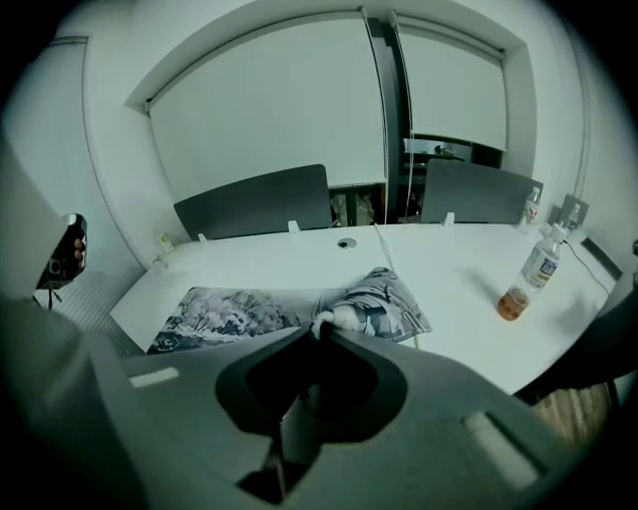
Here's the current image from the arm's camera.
<question>Camera distance of the surface at (214, 262)? No need to be exact.</question>
<answer>About 54 cm.</answer>
<question>Does the desk mat seen at (240, 313) lie beyond 20 cm of the camera?</question>
<answer>Yep.</answer>
